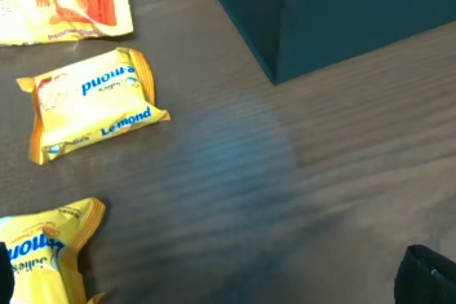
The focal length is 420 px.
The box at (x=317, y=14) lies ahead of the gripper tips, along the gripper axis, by 15.5 centimeters.
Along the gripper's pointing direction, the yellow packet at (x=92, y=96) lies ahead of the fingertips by 14.9 centimeters.
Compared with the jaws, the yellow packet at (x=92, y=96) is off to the left.
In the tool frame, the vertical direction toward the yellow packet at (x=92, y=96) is down.
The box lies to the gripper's right.
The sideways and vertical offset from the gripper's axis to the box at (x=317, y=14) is 6.3 centimeters to the right and 2.3 centimeters up.
